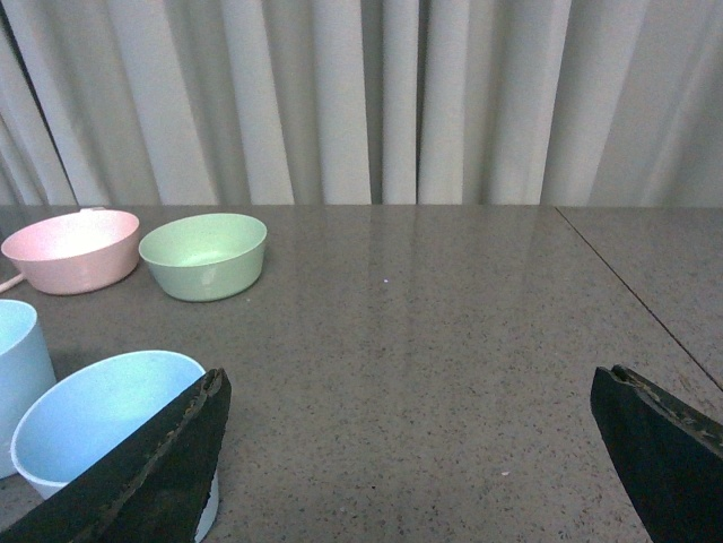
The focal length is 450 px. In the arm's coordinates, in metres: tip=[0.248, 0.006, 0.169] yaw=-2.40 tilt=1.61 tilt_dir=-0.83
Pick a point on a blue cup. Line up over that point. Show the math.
Blue cup: pixel (26, 368)
Where the gripper would land: below the image
Error right in the image ≈ -0.196 m
Error up in the image ≈ 0.115 m
Image right, in the arm's axes = (cos(yaw), sin(yaw)) = (cos(-2.40), sin(-2.40)) = (-0.737, -0.675)
Image up, in the arm's axes = (-sin(yaw), cos(yaw)) = (0.675, -0.737)
Move = error right · image right + error up · image up = -0.196 · (-0.737, -0.675) + 0.115 · (0.675, -0.737) = (0.222, 0.048) m
New position = tip + move = (0.248, 0.006) + (0.222, 0.048) = (0.470, 0.054) m
Distance to move = √(0.222² + 0.048²) = 0.227 m
Lined up already (within 0.02 m)? 0.227 ≥ 0.02, so no
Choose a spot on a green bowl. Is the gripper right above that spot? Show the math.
Green bowl: pixel (227, 260)
Where the gripper would land: below the image
Error right in the image ≈ -0.132 m
Error up in the image ≈ 0.279 m
Image right, in the arm's axes = (cos(yaw), sin(yaw)) = (cos(-2.40), sin(-2.40)) = (-0.737, -0.675)
Image up, in the arm's axes = (-sin(yaw), cos(yaw)) = (0.675, -0.737)
Move = error right · image right + error up · image up = -0.132 · (-0.737, -0.675) + 0.279 · (0.675, -0.737) = (0.286, -0.117) m
New position = tip + move = (0.248, 0.006) + (0.286, -0.117) = (0.534, -0.111) m
Distance to move = √(0.286² + (-0.117)²) = 0.309 m
Lined up (within 0.02 m)? 0.309 ≥ 0.02, so no
